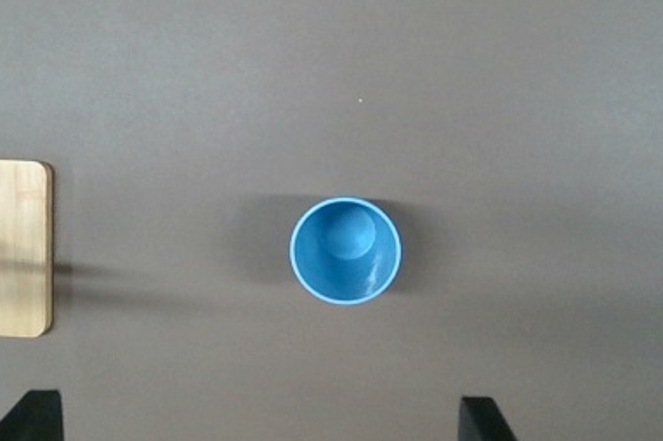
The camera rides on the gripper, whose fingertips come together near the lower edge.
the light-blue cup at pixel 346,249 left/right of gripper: Right
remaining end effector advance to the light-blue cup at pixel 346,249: 41.7 centimeters
